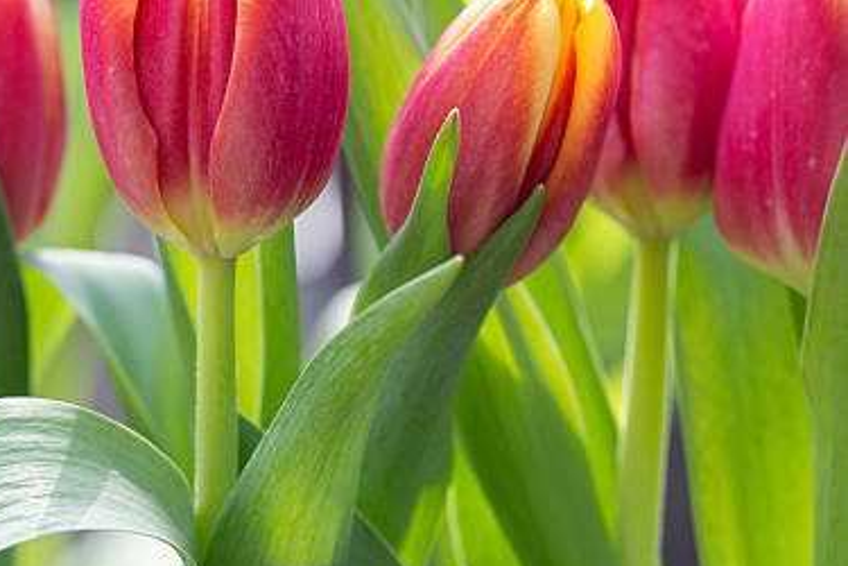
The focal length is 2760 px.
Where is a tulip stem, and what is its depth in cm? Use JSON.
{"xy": [213, 395], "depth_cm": 40.8}
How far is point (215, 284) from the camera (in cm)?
41.2
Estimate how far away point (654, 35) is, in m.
0.43
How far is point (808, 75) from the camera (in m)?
0.41
